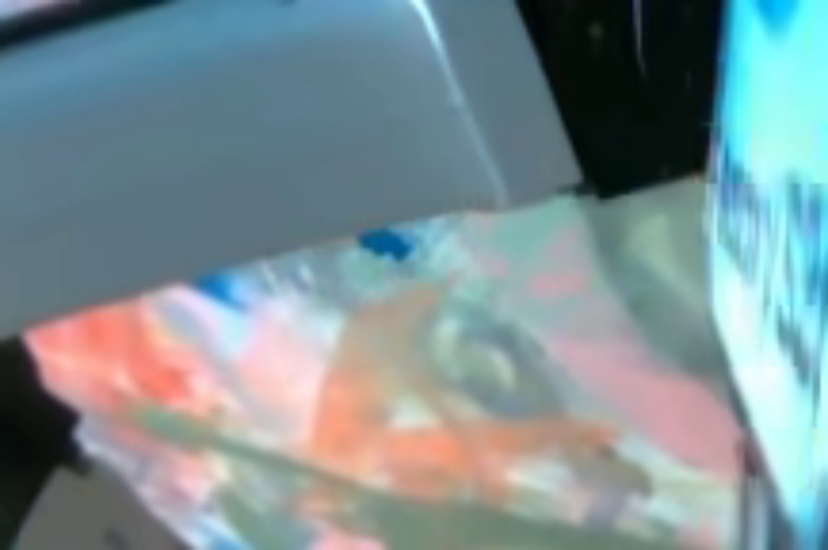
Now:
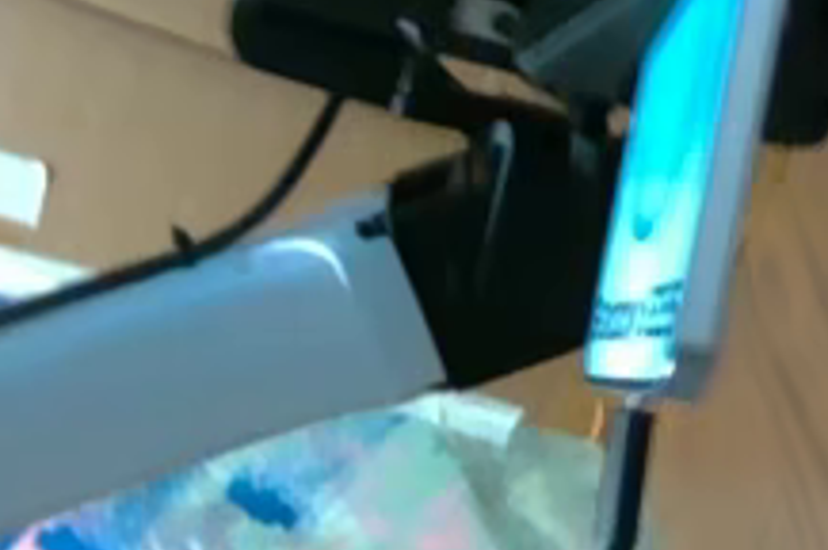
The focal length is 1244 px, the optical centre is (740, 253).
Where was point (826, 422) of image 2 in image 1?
out of view
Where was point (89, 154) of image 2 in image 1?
out of view
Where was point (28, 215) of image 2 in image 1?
out of view
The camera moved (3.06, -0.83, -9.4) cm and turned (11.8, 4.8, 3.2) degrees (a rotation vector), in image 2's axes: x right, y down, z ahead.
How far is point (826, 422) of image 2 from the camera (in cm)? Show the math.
In image 1: out of view, so can't triangulate
Depth by eye ≈ 68.6 cm
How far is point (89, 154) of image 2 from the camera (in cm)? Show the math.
In image 1: out of view, so can't triangulate
Depth by eye ≈ 86.1 cm
